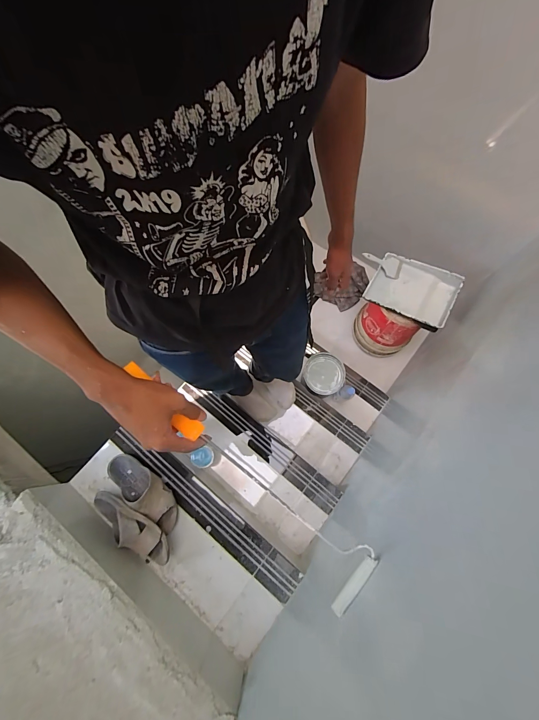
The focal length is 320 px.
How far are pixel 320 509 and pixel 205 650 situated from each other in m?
0.52

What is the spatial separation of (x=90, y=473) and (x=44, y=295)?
2.747 ft

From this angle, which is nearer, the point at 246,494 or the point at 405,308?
the point at 246,494

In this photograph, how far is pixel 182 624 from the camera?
878 mm

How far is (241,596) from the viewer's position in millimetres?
914

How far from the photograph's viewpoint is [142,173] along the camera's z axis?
248 millimetres

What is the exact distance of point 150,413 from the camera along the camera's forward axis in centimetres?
38.4

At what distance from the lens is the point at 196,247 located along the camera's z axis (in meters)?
0.37

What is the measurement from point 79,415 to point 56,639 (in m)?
1.25

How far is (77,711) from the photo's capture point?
686 mm

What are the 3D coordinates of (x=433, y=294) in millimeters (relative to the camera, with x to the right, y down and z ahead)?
(765, -304, 1482)

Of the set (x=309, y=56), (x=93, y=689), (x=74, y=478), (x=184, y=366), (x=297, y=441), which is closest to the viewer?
(x=309, y=56)

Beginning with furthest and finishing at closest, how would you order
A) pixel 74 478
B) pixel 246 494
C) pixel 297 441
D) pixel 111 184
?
pixel 297 441
pixel 246 494
pixel 74 478
pixel 111 184

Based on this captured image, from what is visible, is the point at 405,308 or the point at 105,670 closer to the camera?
the point at 105,670

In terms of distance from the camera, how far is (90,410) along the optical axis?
1854 millimetres

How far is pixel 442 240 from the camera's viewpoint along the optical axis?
60.17 inches

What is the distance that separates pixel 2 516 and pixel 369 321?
1599mm

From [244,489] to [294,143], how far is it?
113.1 cm

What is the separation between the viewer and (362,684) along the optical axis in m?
0.51

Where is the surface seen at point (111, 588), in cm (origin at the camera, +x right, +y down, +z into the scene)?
(-37.8, 54.8, 76.0)

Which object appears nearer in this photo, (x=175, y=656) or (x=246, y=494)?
(x=175, y=656)

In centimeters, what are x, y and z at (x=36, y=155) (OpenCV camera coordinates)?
(-16.2, -14.2, 22.0)

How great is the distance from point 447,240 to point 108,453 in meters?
1.71
